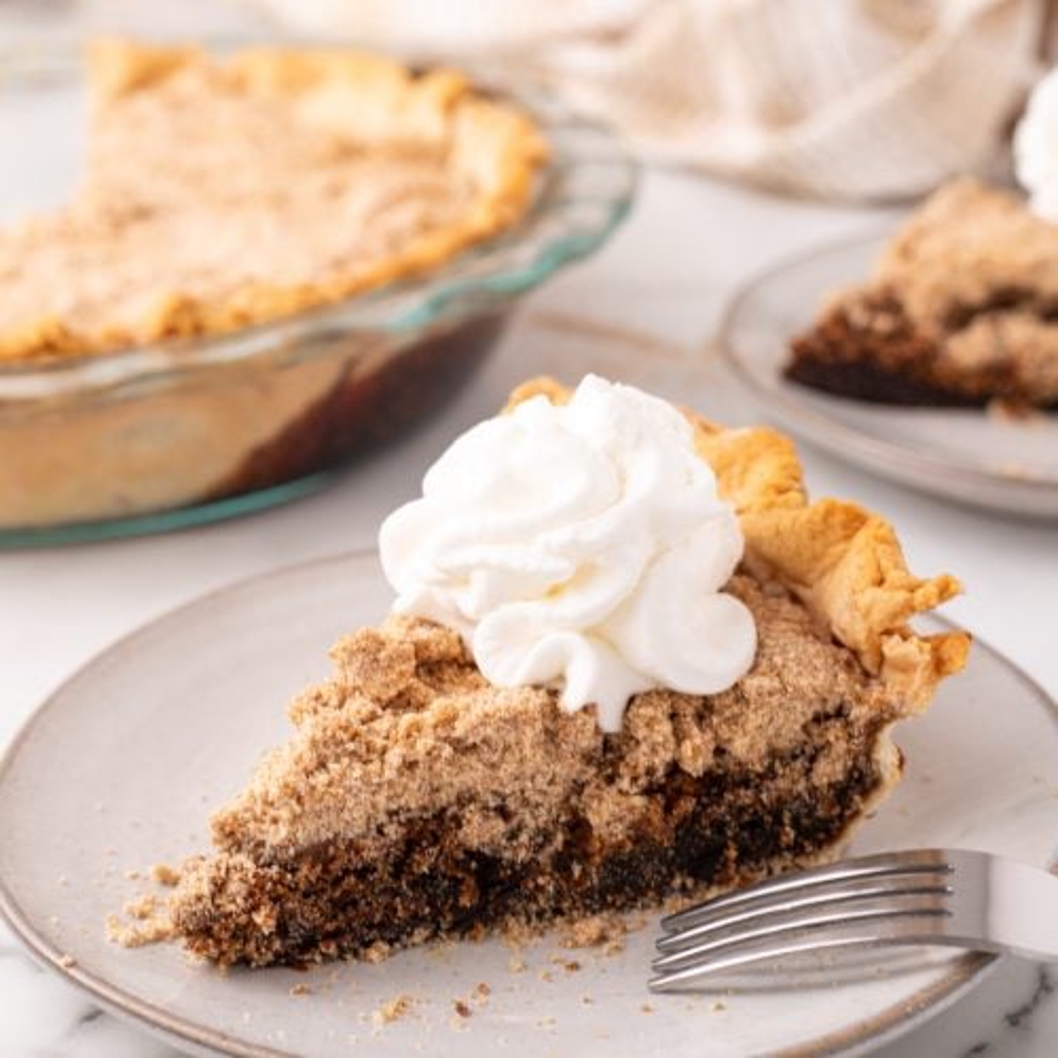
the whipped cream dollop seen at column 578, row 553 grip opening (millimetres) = 53
